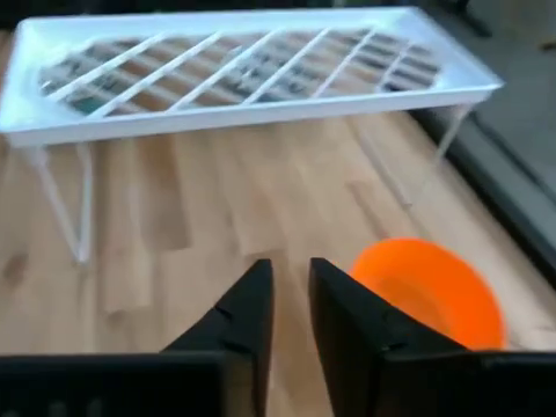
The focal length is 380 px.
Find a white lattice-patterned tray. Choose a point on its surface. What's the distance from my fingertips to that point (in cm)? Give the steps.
Where the fingertips would meet: pixel (294, 274), depth ≈ 10.9 cm
White lattice-patterned tray: pixel (103, 93), depth ≈ 26.0 cm
Forward = object depth − fingertip depth = 26.0 − 10.9 = 15.1 cm
Right of the fingertips ≈ -11.9 cm
Down from the fingertips ≈ -10.0 cm
Total distance = √(forward² + right² + down²) = √(15.1² + (-11.9)² + (-10.0)²) = 21.7 cm
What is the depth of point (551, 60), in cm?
271.3
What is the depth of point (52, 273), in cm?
32.3
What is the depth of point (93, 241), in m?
0.347
